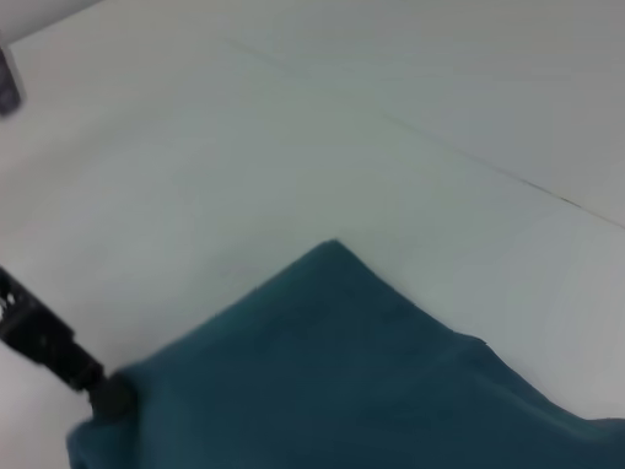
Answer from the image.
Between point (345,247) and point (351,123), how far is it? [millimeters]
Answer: 155
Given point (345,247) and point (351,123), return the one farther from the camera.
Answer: point (351,123)
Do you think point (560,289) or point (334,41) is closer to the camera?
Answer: point (560,289)
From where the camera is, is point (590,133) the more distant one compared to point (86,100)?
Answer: No
